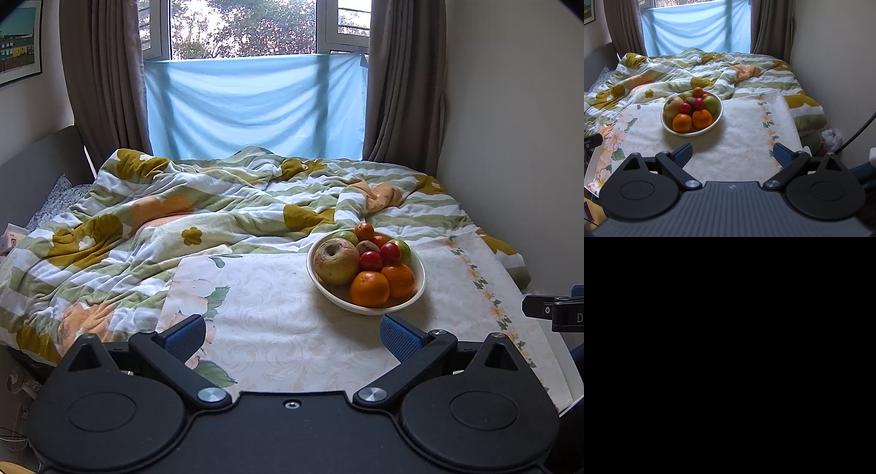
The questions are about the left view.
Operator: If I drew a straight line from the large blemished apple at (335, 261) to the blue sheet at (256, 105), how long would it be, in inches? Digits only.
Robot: 51.2
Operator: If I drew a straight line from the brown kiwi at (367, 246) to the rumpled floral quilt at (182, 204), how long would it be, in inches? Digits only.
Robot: 28.1
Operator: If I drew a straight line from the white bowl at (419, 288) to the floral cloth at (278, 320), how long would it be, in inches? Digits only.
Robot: 8.4
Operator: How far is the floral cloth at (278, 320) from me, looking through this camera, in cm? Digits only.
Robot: 36.7
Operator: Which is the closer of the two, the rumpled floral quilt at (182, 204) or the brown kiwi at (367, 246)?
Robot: brown kiwi
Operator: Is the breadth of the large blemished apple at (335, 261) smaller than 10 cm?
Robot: Yes
